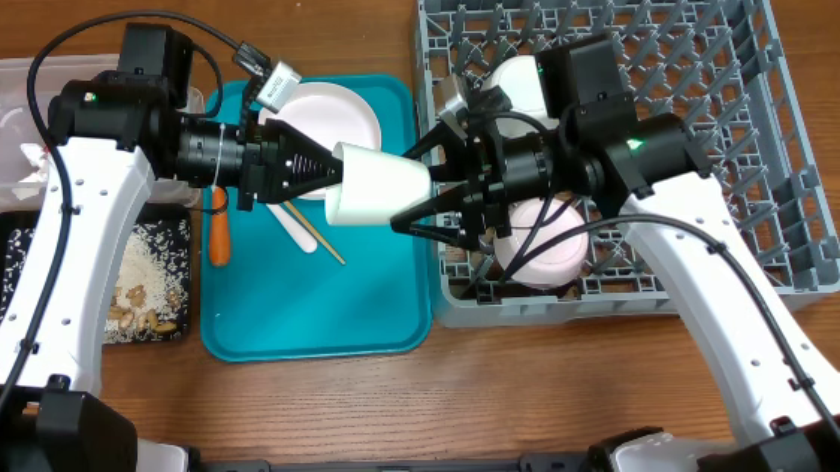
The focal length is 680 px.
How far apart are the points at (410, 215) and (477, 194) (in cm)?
6.3
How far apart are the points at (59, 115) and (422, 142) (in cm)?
30.8
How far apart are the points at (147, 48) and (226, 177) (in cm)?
12.6
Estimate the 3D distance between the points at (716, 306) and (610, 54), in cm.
21.5
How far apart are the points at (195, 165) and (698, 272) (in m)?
0.398
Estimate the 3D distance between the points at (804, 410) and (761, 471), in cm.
4.5
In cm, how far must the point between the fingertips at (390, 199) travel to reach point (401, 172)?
3.7
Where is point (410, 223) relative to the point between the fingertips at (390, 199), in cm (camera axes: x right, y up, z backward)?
1.5, -2.1, 3.5
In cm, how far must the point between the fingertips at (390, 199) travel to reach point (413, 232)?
4.4
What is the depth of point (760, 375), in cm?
41.6
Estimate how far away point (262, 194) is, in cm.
61.0
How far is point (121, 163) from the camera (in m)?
0.477
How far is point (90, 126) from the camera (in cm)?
49.1
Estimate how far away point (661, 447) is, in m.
0.612
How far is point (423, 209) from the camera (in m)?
0.579
